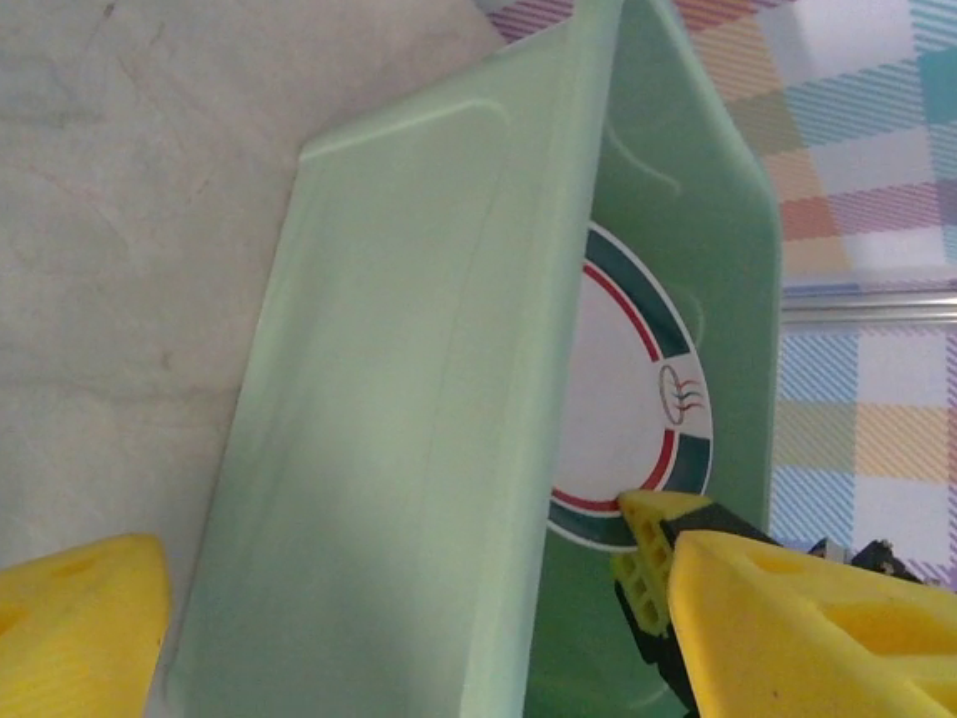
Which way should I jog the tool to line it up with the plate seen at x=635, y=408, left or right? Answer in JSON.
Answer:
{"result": "right"}
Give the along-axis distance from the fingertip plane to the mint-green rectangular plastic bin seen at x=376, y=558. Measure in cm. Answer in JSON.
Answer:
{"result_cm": 10.2}
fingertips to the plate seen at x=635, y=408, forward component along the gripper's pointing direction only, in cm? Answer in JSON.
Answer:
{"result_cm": 21.7}
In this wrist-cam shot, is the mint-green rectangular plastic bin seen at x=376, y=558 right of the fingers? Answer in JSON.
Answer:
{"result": false}
